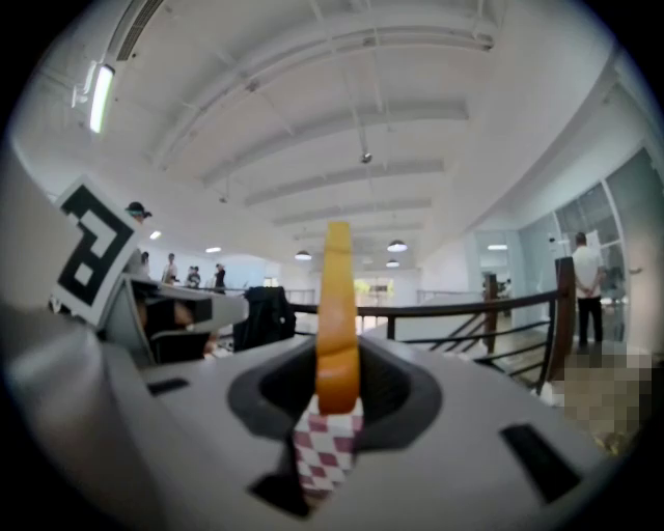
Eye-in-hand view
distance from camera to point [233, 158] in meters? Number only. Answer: 2.48
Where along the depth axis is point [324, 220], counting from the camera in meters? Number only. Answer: 5.03
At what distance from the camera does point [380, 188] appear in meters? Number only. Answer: 3.57
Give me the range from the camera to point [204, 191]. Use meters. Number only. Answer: 3.01
